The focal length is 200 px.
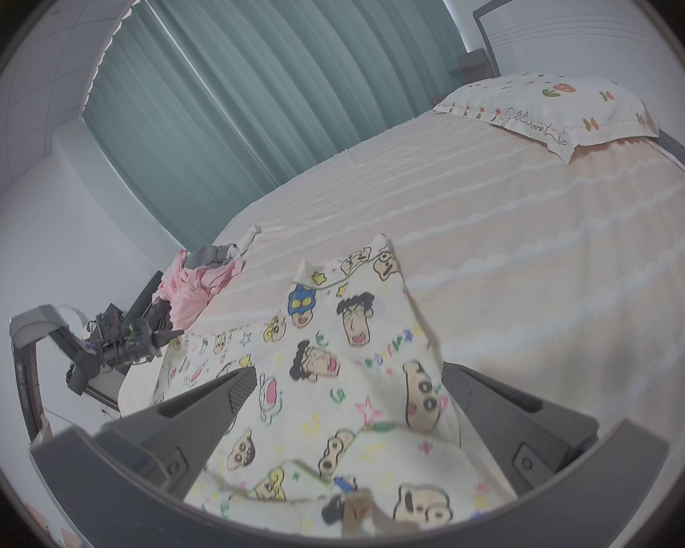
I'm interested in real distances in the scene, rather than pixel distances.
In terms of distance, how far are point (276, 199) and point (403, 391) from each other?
1.04 metres

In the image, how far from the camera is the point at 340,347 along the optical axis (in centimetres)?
19.2

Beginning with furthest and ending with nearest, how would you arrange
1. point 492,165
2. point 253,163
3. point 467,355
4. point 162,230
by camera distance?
1. point 162,230
2. point 253,163
3. point 492,165
4. point 467,355

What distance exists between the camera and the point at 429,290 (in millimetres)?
190

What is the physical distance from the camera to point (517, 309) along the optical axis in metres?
0.13

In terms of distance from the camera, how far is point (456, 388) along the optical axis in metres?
0.08

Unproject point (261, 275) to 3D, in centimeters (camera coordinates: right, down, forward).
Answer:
(-17.7, 0.3, 41.6)

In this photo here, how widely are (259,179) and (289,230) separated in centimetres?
128.8

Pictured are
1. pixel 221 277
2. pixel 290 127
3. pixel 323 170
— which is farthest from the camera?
pixel 290 127

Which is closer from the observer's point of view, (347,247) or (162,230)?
(347,247)

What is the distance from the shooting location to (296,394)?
0.18 m

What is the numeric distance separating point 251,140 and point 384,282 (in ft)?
5.33

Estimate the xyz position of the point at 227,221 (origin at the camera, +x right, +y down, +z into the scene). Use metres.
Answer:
(-1.166, -0.524, 1.809)

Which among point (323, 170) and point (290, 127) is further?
point (290, 127)

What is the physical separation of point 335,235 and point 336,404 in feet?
0.90

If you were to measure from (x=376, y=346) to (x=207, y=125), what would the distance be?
75.62 inches

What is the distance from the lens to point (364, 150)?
757mm

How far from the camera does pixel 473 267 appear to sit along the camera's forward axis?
0.18m

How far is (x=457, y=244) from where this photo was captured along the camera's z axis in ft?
0.68

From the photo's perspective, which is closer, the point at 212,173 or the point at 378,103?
the point at 378,103

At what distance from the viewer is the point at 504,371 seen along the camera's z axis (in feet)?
0.36

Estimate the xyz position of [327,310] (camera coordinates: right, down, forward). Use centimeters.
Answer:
(-1.8, 4.3, 23.4)

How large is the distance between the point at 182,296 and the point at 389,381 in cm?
56.2
